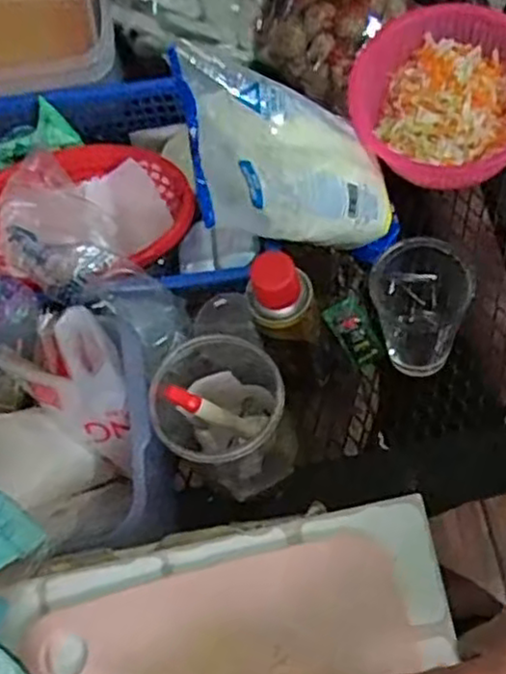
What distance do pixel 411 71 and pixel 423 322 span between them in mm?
268

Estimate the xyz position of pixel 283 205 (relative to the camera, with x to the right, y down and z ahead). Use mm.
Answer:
(29, -108, 602)

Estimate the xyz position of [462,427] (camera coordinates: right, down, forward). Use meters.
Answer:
(0.196, 0.085, 0.628)

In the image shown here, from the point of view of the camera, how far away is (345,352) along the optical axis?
0.65m

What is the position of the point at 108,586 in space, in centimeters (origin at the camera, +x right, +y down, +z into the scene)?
(-8.9, 15.7, 44.0)

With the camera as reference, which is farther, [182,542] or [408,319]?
[408,319]

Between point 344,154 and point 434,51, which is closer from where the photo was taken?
point 344,154

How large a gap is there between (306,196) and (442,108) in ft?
0.66

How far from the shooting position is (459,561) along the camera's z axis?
4.147 feet

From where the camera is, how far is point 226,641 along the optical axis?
1.352 ft

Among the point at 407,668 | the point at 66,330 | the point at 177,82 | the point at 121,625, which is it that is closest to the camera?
the point at 407,668

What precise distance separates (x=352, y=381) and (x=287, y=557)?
0.25 metres

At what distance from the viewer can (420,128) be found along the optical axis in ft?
2.32

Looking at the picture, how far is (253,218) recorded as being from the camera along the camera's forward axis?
1.926ft

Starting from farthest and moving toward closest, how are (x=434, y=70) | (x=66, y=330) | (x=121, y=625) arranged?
(x=434, y=70) → (x=66, y=330) → (x=121, y=625)

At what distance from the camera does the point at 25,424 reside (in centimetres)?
52.4

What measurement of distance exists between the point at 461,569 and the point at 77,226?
0.98 m

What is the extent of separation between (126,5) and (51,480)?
502mm

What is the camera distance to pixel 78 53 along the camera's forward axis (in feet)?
2.35

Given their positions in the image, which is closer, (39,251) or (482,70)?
(39,251)

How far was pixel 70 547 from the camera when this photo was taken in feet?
1.58

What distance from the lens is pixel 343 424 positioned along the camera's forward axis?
0.64m

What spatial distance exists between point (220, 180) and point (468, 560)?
3.210 feet
